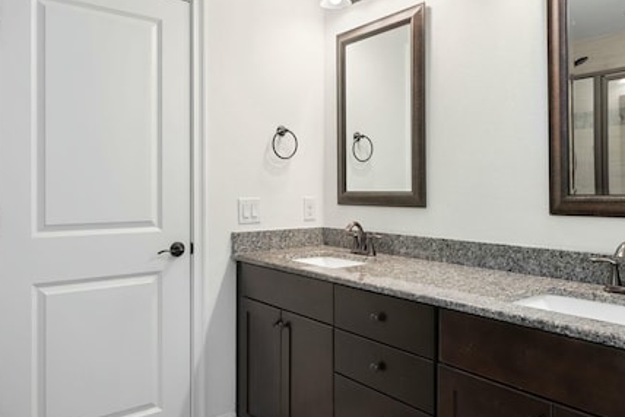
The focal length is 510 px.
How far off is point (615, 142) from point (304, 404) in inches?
57.7

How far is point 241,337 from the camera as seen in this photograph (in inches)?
96.2

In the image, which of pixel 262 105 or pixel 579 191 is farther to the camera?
pixel 262 105

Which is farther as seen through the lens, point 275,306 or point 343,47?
point 343,47

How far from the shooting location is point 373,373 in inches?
67.8

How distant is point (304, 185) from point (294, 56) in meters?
0.67

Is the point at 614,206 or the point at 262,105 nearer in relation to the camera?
the point at 614,206

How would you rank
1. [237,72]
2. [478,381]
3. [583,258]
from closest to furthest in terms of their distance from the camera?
1. [478,381]
2. [583,258]
3. [237,72]

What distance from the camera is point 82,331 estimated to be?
6.79 feet

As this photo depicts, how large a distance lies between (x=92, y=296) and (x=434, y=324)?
137 cm

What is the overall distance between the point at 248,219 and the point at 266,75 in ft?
2.36

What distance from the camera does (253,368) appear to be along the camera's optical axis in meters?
2.36

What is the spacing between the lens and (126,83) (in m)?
2.12

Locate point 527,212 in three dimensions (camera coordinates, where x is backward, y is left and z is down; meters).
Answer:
(-1.85, -0.78, 0.01)

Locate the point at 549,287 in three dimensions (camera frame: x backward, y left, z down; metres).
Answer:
(-1.64, -0.76, 0.25)

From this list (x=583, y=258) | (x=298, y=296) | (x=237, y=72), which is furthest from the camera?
(x=237, y=72)

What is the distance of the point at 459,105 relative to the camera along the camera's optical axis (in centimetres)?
206

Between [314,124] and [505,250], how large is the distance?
122cm

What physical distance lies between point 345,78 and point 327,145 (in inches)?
14.2

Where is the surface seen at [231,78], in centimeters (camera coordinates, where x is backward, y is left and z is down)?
(-240, 38, -62)

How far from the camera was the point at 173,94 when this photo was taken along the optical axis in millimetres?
2241

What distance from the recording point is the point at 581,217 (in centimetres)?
171

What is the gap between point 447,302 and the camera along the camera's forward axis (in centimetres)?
146
